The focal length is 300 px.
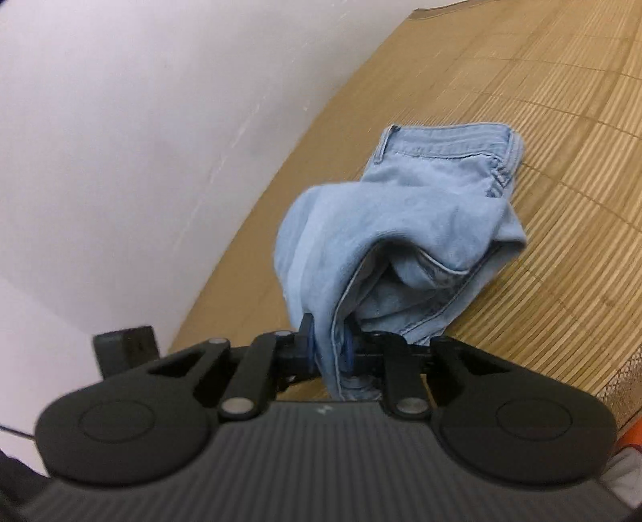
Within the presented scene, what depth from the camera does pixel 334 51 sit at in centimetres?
63.1

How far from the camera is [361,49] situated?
2.088ft

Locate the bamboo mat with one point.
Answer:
[562,201]

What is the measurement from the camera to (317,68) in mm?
650

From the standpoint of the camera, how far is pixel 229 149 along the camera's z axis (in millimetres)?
718

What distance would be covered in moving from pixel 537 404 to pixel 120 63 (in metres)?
0.919

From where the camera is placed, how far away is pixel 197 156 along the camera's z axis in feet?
2.324

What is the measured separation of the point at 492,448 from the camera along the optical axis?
4.1 cm

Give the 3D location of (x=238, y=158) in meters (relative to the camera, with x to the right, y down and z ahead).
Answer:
(-0.204, -0.263, 0.737)

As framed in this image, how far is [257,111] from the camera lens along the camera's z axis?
0.684 m

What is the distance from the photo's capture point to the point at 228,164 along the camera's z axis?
0.738 meters

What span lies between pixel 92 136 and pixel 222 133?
393mm

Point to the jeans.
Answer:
(405, 225)

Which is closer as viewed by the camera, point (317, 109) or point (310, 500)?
point (310, 500)

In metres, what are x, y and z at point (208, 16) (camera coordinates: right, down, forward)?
(-0.269, -0.604, 0.524)

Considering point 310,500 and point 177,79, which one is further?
point 177,79

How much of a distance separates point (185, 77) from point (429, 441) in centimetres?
81.5

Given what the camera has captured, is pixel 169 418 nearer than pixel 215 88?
Yes

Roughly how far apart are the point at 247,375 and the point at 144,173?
0.813 m
